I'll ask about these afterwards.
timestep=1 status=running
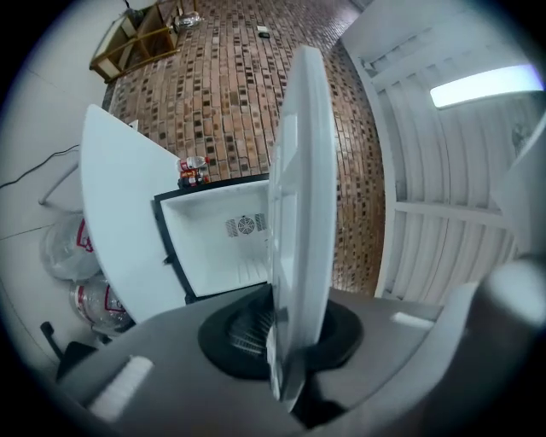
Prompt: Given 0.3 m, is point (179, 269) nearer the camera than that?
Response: No.

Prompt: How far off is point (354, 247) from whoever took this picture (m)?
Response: 1.047

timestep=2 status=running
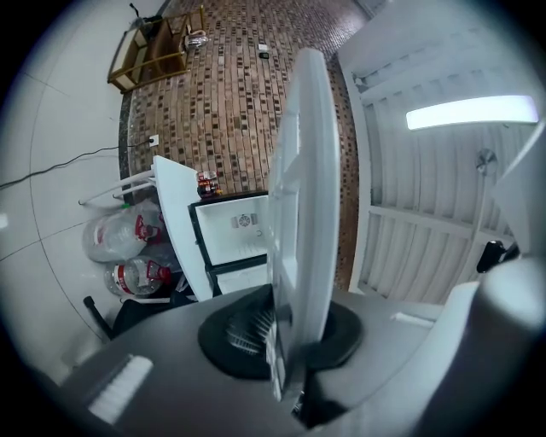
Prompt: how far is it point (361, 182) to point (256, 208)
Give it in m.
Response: 1.320

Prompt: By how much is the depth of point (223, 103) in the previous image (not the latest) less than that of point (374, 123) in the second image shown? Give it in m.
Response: 0.664

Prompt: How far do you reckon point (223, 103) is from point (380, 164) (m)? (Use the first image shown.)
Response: 1.410

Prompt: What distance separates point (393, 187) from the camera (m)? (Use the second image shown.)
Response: 1.302

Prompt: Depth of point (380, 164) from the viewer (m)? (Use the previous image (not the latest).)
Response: 1.008

